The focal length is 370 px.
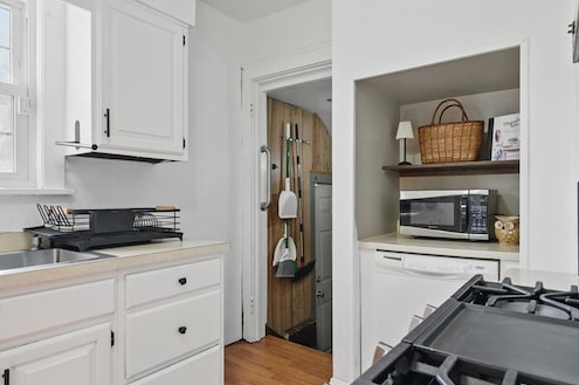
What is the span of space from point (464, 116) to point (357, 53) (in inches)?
31.0

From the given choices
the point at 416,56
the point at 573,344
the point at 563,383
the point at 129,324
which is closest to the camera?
the point at 563,383

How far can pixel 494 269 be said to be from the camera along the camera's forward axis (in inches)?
64.9

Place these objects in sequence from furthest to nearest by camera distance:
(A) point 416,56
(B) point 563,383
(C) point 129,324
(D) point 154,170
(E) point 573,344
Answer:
(D) point 154,170
(A) point 416,56
(C) point 129,324
(E) point 573,344
(B) point 563,383

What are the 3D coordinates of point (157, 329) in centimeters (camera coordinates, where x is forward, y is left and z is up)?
(165, 58, -61)

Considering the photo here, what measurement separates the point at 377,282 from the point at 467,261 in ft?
1.65

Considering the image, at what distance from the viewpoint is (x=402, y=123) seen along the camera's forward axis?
7.66ft

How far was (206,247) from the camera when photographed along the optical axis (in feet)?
6.06

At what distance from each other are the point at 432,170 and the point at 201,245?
1.55 m

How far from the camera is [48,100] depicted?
1.95m

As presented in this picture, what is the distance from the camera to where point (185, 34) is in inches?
87.4

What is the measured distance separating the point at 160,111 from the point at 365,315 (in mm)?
1623

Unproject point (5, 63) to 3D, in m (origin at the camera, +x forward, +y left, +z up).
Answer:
(1.89, 1.37, 0.62)

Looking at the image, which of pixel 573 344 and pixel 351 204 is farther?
pixel 351 204

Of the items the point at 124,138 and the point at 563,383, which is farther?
the point at 124,138

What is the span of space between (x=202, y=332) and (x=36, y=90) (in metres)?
1.47

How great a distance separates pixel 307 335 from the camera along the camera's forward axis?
3.43 m

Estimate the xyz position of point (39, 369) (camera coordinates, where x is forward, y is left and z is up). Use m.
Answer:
(1.29, 0.85, -0.60)

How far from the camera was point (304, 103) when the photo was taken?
349 cm

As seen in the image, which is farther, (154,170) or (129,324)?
(154,170)

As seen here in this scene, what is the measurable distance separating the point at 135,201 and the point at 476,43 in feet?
6.81

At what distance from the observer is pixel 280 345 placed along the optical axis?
282cm

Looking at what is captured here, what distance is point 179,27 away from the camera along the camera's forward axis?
7.19 ft
